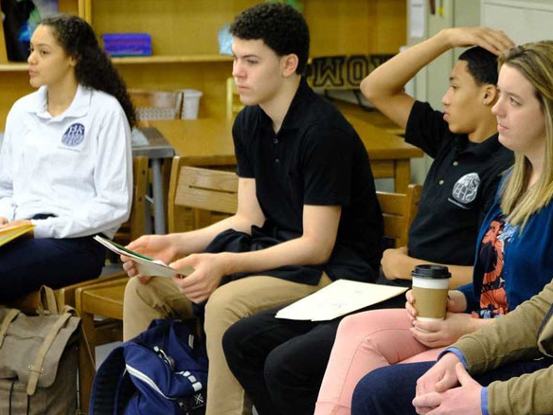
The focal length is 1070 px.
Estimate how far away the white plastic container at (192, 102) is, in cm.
617.2
